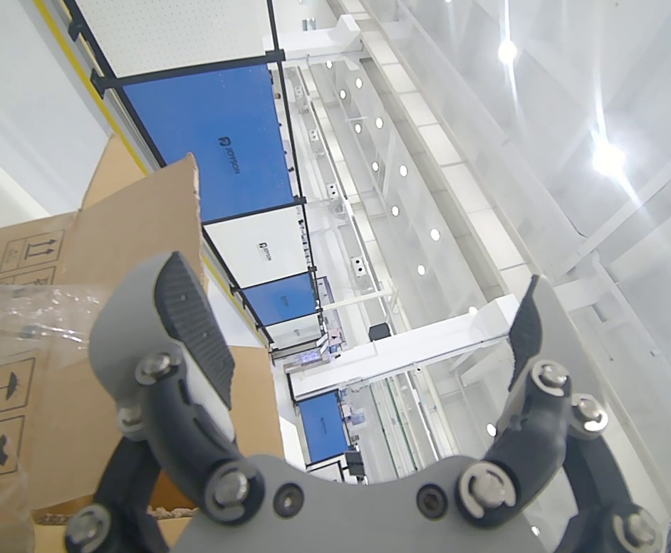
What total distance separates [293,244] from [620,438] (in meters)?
5.682

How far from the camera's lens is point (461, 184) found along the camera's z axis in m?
6.942

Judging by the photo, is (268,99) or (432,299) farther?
(432,299)

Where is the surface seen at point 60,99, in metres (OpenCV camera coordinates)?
(-1.381, -0.884, 1.680)

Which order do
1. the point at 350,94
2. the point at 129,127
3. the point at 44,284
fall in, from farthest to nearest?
1. the point at 350,94
2. the point at 129,127
3. the point at 44,284

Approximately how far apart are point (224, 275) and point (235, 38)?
2.684 meters

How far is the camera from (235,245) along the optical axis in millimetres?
3784

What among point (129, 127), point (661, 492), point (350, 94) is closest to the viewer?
point (129, 127)

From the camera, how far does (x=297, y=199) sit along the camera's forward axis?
11.195 feet

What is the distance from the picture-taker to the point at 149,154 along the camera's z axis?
2.618 metres

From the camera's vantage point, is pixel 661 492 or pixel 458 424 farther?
pixel 458 424

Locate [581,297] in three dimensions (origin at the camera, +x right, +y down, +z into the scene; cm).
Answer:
(416.5, 37.2, 542.8)

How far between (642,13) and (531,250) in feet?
13.024

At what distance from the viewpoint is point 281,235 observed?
3.830 m

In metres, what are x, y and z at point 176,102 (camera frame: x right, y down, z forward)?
(-1.093, -1.191, 2.315)

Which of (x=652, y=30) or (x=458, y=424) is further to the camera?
(x=458, y=424)

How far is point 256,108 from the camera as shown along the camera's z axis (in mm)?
2485

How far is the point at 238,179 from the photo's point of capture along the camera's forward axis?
3.036 meters

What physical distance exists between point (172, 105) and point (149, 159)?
0.516 m

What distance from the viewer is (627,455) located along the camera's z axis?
465.6 cm

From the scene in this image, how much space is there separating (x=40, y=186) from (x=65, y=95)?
65.0 cm

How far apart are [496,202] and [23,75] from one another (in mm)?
7013

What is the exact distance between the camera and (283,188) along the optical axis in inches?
127.78
